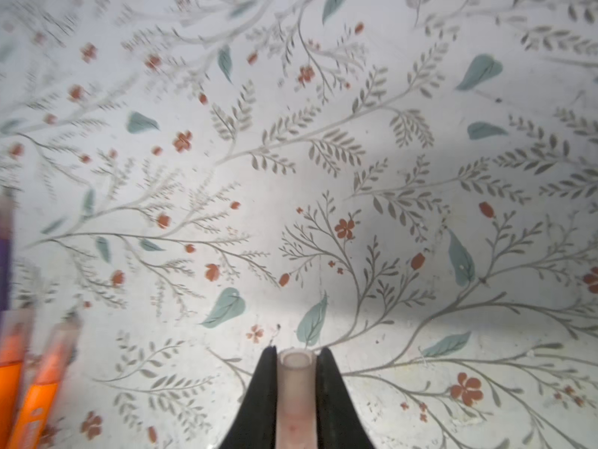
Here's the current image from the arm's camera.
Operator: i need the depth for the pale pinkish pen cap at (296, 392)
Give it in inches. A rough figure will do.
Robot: approximately 4 inches
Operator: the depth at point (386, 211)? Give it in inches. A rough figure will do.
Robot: approximately 6 inches
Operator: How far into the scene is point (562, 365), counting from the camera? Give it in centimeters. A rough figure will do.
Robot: approximately 13 centimeters
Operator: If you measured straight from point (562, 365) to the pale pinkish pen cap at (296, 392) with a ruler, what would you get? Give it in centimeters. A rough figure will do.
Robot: approximately 15 centimeters
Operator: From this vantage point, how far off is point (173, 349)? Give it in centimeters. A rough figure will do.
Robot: approximately 17 centimeters
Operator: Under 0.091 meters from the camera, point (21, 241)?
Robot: nope
